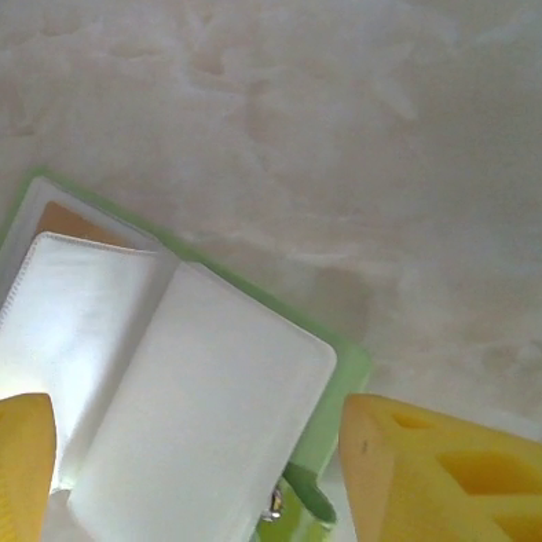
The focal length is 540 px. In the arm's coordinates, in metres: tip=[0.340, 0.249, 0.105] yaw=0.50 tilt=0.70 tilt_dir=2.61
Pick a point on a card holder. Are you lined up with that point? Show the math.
Card holder: at (209, 405)
Spot straight below the gripper: (295, 366)
Gap right in the image ≈ -0.027 m
Gap up in the image ≈ -0.012 m
Image right, in the arm's axes = (cos(yaw), sin(yaw)) = (cos(0.50), sin(0.50)) = (0.878, 0.479)
Image up, in the arm's axes = (-sin(yaw), cos(yaw)) = (-0.479, 0.878)
Move = gap right · image right + gap up · image up = -0.027 · (0.878, 0.479) + (-0.012) · (-0.479, 0.878) = (-0.018, -0.023) m
New position = tip + move = (0.340, 0.249) + (-0.018, -0.023) = (0.322, 0.226) m
Length of the move = √((-0.018)² + (-0.023)²) = 0.029 m
Lined up (within 0.02 m)? 0.029 ≥ 0.02, so no
